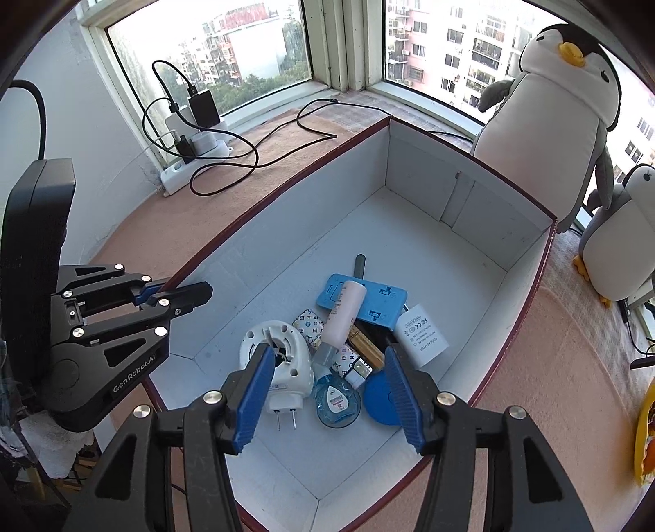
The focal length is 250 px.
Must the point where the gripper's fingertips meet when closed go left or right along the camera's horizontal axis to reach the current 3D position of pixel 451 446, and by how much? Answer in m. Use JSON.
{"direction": "right", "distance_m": 0.033}

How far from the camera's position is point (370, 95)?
427 mm

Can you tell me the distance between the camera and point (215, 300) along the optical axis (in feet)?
0.65

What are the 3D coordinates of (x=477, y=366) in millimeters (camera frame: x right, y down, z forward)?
(96, 53, 137)

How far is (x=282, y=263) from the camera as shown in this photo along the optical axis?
24.5 cm

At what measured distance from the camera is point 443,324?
0.22 metres

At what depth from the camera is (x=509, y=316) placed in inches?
5.45

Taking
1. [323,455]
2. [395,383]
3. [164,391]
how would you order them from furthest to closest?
1. [323,455]
2. [164,391]
3. [395,383]

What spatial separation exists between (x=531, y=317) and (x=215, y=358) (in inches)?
13.30

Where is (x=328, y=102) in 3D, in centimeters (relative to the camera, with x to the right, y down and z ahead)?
(-0.1, -37.3, 42.1)

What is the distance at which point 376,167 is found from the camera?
0.25 metres

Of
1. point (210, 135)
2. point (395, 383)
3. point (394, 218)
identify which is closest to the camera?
point (395, 383)

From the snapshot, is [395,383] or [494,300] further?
[494,300]

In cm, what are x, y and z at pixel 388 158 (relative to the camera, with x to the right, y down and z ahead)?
(6.8, -14.2, 25.6)

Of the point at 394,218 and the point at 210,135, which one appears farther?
the point at 210,135

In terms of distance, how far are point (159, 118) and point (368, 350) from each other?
0.48 meters

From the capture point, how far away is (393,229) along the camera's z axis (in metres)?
0.27

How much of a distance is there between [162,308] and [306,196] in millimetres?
140

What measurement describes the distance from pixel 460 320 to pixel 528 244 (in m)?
0.10

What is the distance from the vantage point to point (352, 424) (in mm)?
191

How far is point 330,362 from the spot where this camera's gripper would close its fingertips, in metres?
0.07

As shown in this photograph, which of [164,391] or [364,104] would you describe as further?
[364,104]

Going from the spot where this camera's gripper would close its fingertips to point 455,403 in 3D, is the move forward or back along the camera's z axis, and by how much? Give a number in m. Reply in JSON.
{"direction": "back", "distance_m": 0.058}

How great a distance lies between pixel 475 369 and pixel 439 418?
87mm

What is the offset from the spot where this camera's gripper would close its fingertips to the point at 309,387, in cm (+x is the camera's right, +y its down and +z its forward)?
(-1.5, 4.1, 4.9)

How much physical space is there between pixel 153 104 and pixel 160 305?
1.268 feet

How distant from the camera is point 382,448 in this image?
175mm
